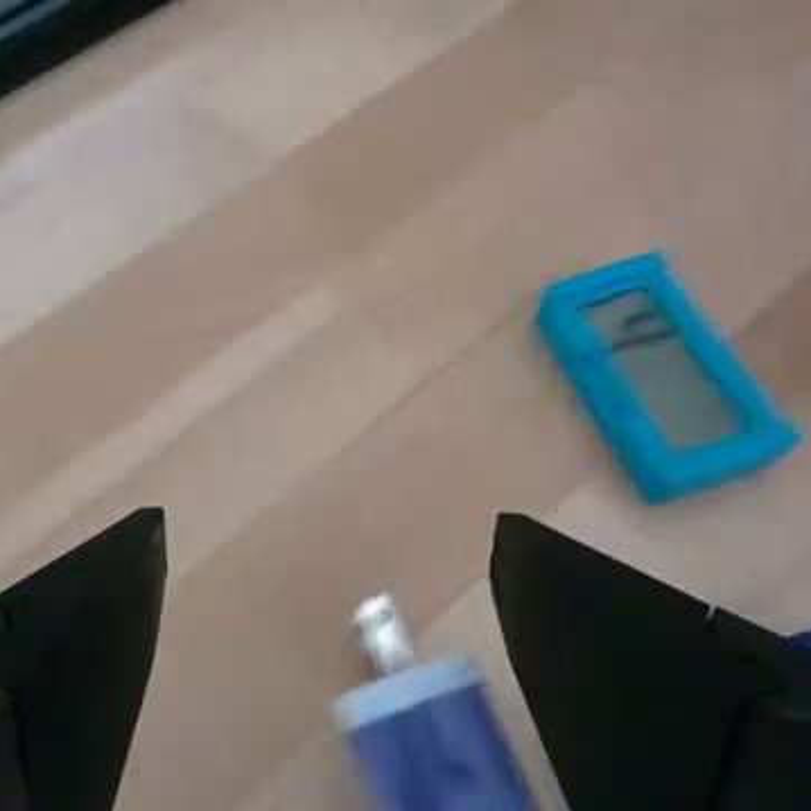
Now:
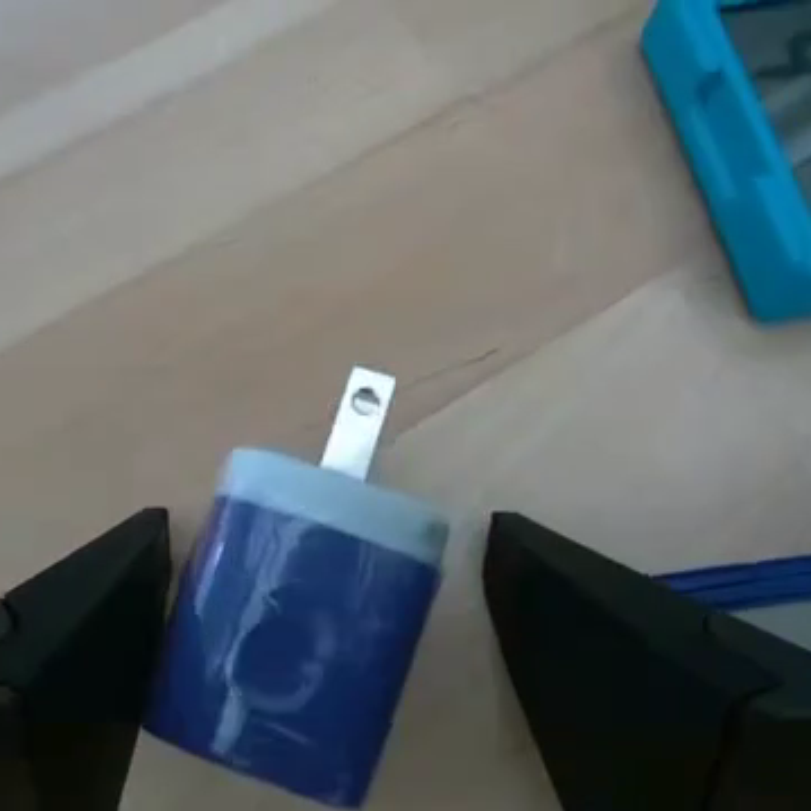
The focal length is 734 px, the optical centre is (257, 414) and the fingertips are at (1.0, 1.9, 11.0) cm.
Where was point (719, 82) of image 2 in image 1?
[585, 362]
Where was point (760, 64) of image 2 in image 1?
[610, 341]
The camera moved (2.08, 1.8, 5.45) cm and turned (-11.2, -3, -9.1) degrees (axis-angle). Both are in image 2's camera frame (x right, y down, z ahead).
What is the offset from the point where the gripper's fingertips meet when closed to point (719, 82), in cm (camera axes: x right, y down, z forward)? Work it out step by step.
In image 1: (585, 362)
Lens distortion: small
With the camera's turn undone = (585, 362) rotated by (11.2, 3, 9.1) degrees = (658, 271)
Shift in y = 271 − 82 = 189 px
Pixels from centre = 271 − 414 = -143 px
Depth = (focal length × move down − pixels from centre × move ahead) / shift = (734 × 1.8 − (-143) × 5.45) / 189 = (1321.2 − (-779.35)) / 189 = 2100.55 / 189 = 11.1 cm
Right of the camera = (x − centre x) × depth / focal length = (719 − 257) × 11.1 / 734 = 7.0 cm
Down from the camera = (y − centre y) × depth / focal length = (82 − 414) × 11.1 / 734 = -5.0 cm
Offset = (right, down, depth) − fingertips = (7.0, -5.0, 11.1) − (1.0, 1.9, 11.0) = (6.0, -6.9, 0.1) cm
Between the fingers? no
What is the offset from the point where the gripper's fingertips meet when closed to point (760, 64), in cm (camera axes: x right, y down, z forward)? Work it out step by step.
In image 1: (610, 341)
Lens distortion: small
With the camera's turn undone = (610, 341) rotated by (11.2, 3, 9.1) degrees = (690, 252)
Shift in y = 252 − 64 = 188 px
Pixels from centre = 252 − 414 = -162 px
Depth = (focal length × move down − pixels from centre × move ahead) / shift = (734 × 1.8 − (-162) × 5.45) / 188 = (1321.2 − (-882.9)) / 188 = 2204.1 / 188 = 11.7 cm
Right of the camera = (x − centre x) × depth / focal length = (760 − 257) × 11.7 / 734 = 8.0 cm
Down from the camera = (y − centre y) × depth / focal length = (64 − 414) × 11.7 / 734 = -5.6 cm
Offset = (right, down, depth) − fingertips = (8.0, -5.6, 11.7) − (1.0, 1.9, 11.0) = (7.0, -7.5, 0.7) cm
Between the fingers? no
